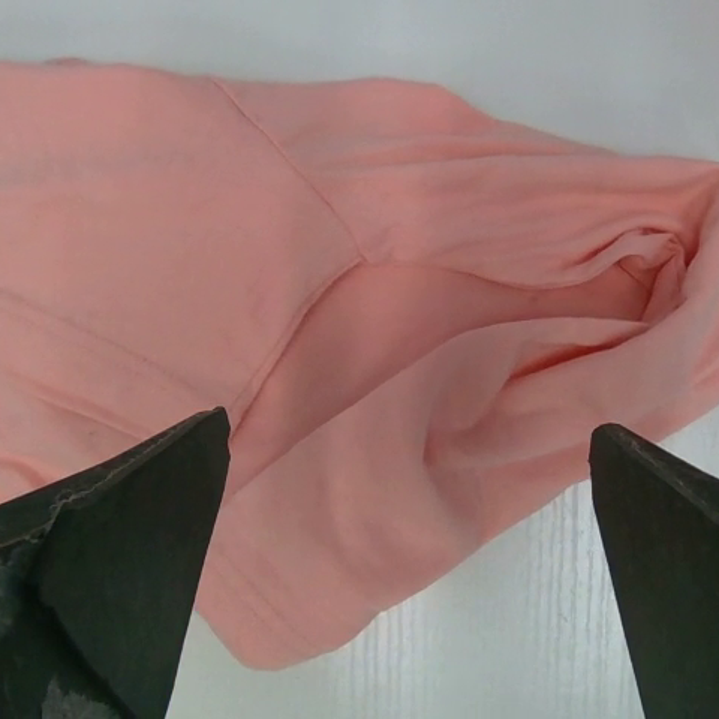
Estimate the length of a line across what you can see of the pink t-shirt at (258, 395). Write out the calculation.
Physical size: about 23.4 cm
Edge pixels: (243, 663), (277, 84)
Apparent size = sqrt((277 - 243)^2 + (663 - 84)^2) = 580 px
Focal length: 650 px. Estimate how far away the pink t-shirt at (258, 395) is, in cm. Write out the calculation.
Depth = focal length * physical size / apparent size = 650 * 23.4 / 580 = 26.2 cm
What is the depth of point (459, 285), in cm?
26.4
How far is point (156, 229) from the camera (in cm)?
25.0
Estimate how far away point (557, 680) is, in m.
0.265
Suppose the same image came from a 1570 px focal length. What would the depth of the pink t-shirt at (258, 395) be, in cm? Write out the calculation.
Depth = focal length * physical size / apparent size = 1570 * 23.4 / 580 = 63.3 cm
